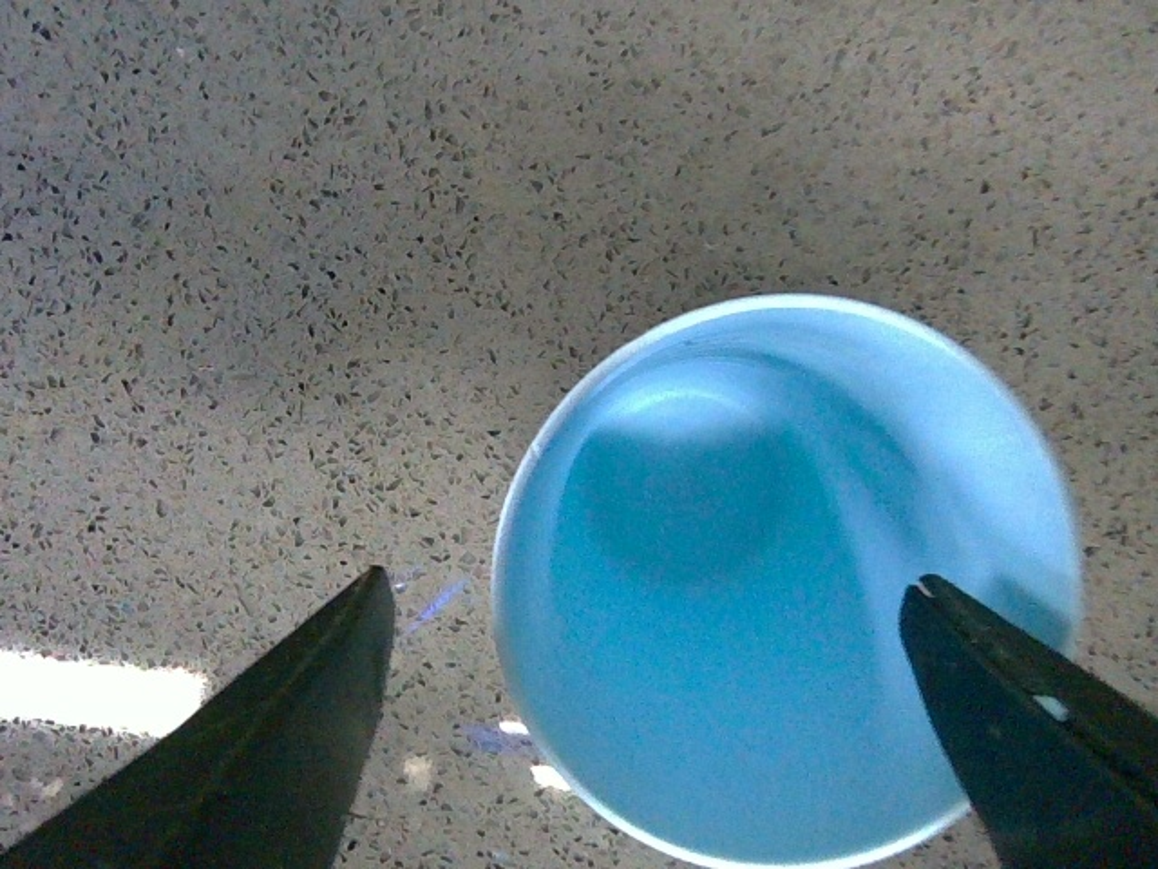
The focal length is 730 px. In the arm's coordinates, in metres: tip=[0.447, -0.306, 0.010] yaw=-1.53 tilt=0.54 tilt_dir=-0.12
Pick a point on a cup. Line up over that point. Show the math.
Cup: pixel (726, 507)
Going straight down, the gripper lands at: (584, 535)
Offset right in the picture ≈ 0.034 m
Offset up in the picture ≈ 0.007 m
Picture right, in the arm's axes = (cos(yaw), sin(yaw)) = (cos(-1.53), sin(-1.53)) = (0.041, -0.999)
Picture up, in the arm's axes = (-sin(yaw), cos(yaw)) = (0.999, 0.041)
Move = offset right × picture right + offset up × picture up = 0.034 × (0.041, -0.999) + 0.007 × (0.999, 0.041) = (0.008, -0.034) m
New position = tip + move = (0.447, -0.306) + (0.008, -0.034) = (0.455, -0.340) m
Length of the move = √(0.008² + (-0.034)²) = 0.035 m
Already lined up (within 0.02 m)? 0.035 ≥ 0.02, so no
